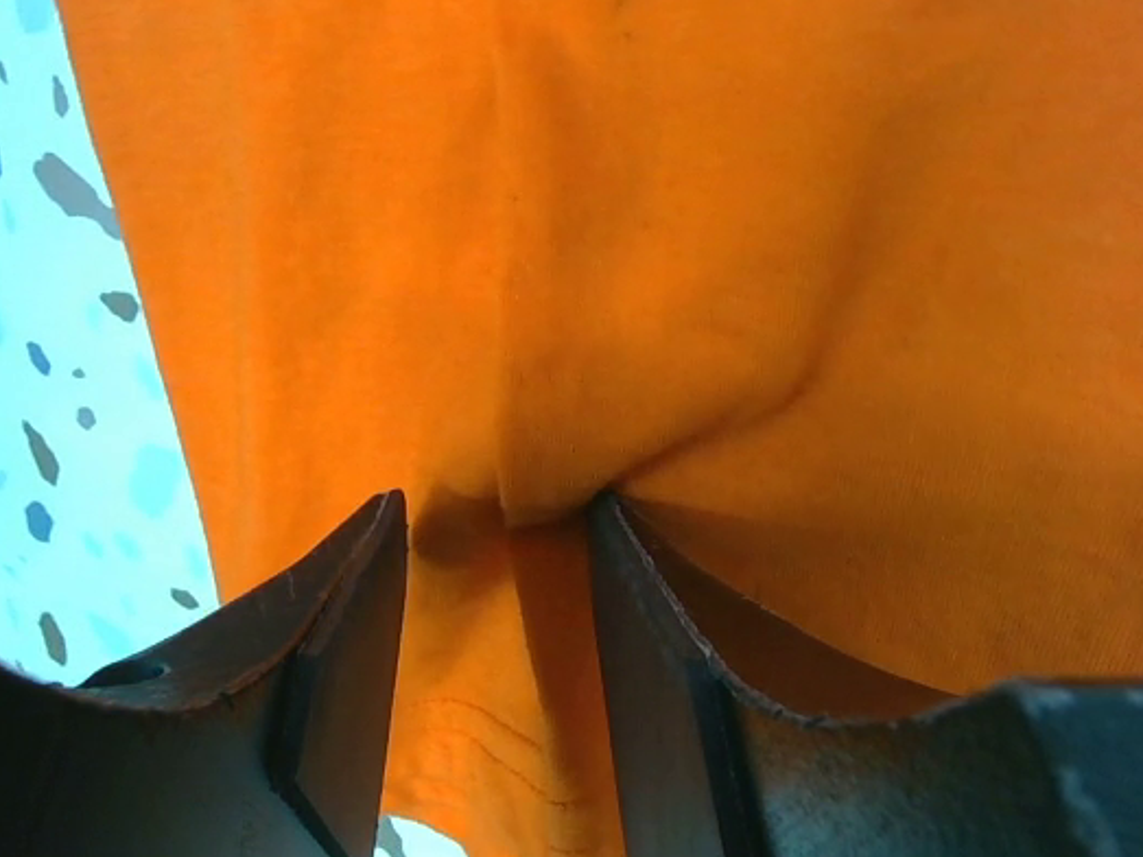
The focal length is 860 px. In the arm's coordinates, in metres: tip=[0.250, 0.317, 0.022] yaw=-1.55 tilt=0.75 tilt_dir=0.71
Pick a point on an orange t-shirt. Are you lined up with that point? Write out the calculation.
Orange t-shirt: at (746, 202)
Going straight down, the gripper lands at: (516, 502)
Gap right in the image ≈ 0.036 m
Gap up in the image ≈ 0.054 m
Image right, in the arm's axes = (cos(yaw), sin(yaw)) = (cos(-1.55), sin(-1.55)) = (0.021, -1.000)
Image up, in the arm's axes = (-sin(yaw), cos(yaw)) = (1.000, 0.021)
Move = gap right * image right + gap up * image up = 0.036 * (0.021, -1.000) + 0.054 * (1.000, 0.021) = (0.055, -0.035) m
New position = tip + move = (0.250, 0.317) + (0.055, -0.035) = (0.305, 0.282) m
Distance to move = sqrt(0.055^2 + (-0.035)^2) = 0.065 m
Lined up (within 0.02 m)? 0.065 >= 0.02, so no
